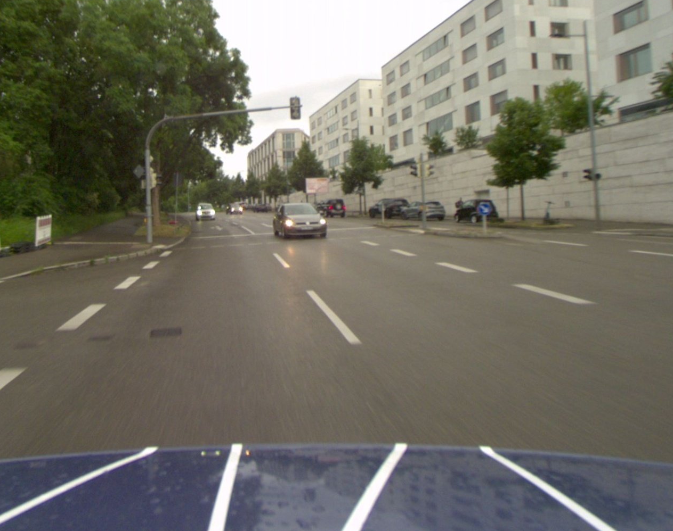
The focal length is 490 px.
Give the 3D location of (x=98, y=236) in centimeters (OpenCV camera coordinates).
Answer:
(-1142, -130, 2130)

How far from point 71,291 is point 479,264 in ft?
29.5

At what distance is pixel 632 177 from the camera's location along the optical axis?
31024 mm

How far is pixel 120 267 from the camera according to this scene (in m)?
12.7

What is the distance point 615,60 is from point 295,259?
33.9 meters

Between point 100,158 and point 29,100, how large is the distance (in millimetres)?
13018

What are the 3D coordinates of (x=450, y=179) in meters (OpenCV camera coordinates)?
(9.80, -8.14, 47.07)

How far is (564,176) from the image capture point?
116ft

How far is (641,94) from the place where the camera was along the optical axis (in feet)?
116

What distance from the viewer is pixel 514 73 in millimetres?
45368

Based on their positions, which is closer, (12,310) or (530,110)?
(12,310)

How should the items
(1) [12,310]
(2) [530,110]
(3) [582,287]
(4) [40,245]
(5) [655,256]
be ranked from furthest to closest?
(2) [530,110]
(4) [40,245]
(5) [655,256]
(3) [582,287]
(1) [12,310]

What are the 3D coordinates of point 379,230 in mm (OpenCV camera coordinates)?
(1723, -1747, 23666)

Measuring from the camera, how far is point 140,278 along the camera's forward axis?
10.7m

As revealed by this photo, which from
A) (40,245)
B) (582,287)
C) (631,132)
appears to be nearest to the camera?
(582,287)

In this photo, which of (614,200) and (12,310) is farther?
(614,200)

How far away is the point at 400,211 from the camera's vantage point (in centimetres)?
4241

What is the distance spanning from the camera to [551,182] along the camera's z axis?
3640 cm

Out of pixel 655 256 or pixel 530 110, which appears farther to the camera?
pixel 530 110

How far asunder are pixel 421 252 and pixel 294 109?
9.34 metres

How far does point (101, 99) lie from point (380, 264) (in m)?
19.5

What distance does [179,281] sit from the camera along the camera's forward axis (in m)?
10.2

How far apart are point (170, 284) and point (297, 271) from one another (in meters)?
2.97
